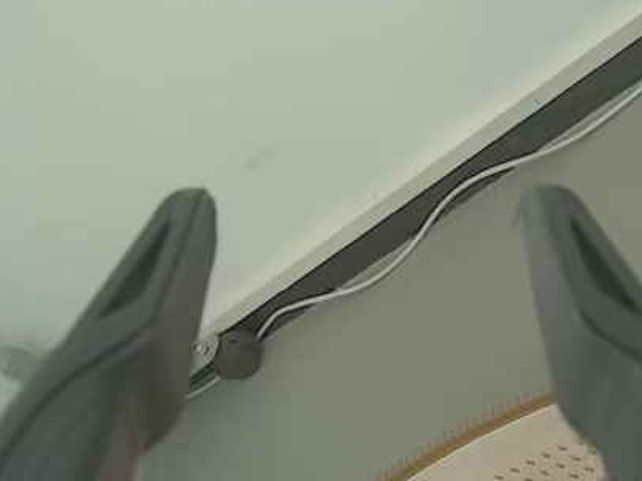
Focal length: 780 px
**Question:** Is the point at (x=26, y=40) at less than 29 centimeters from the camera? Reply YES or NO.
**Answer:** NO

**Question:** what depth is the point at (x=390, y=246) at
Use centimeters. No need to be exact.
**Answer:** 80 centimeters from the camera.

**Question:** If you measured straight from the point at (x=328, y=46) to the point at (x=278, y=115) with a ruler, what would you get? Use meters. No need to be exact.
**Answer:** That's roughly 0.08 meters.

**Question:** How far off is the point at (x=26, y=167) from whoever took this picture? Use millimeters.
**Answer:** Estimated at 733 millimeters.

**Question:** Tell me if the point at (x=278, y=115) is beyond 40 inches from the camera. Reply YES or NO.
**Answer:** NO

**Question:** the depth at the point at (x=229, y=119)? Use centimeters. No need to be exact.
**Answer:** Around 71 centimeters.

